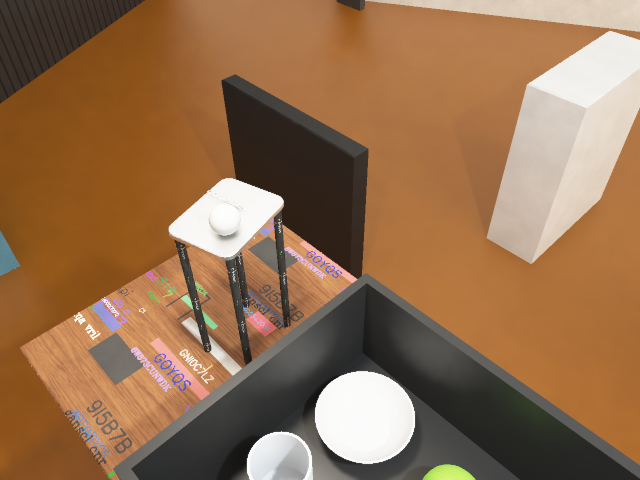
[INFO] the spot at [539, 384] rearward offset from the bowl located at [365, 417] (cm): 82.1
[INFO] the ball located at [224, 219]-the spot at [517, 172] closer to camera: ball located at [224, 219]
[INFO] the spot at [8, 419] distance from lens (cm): 158.3
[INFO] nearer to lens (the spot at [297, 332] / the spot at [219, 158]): spot at [297, 332]
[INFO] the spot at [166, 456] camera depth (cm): 63.9
